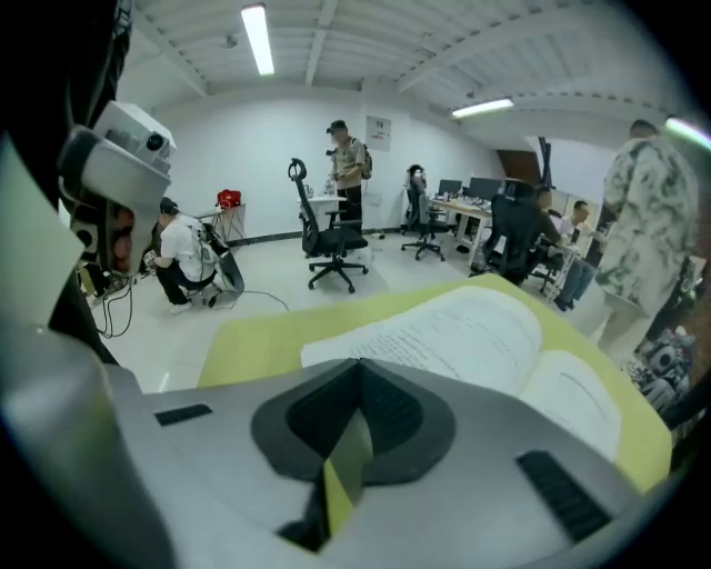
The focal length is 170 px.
Does the spot at pixel (364,139) lie beyond 500 centimetres of the camera? (yes/no) no
The spot at pixel (392,197) — depth? Don't use digits. three hundred nineteen centimetres
Can you tell how much farther the camera is from the spot at pixel (281,202) than from the spot at pixel (358,167)? Don't use digits. ninety-one centimetres
Give the 3D distance separating the spot at pixel (264,279) and the spot at pixel (392,197). Don't use digits. two hundred eighty-three centimetres
